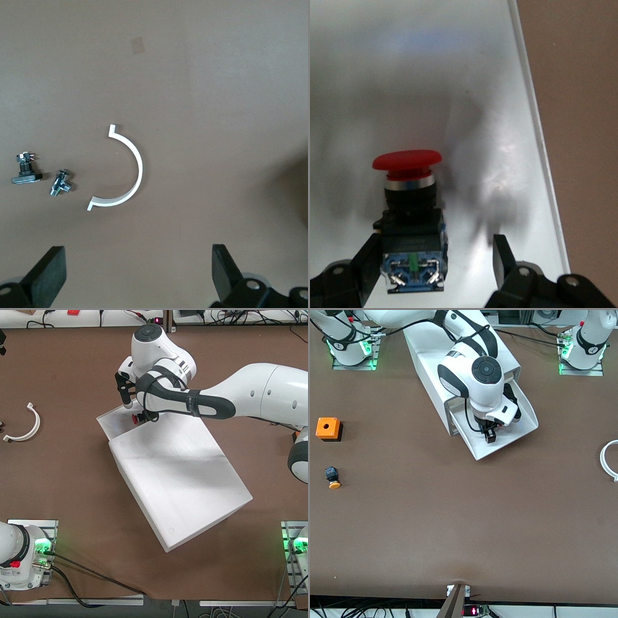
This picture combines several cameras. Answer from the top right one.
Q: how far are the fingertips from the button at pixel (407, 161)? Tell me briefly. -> Estimated at 2.6 inches.
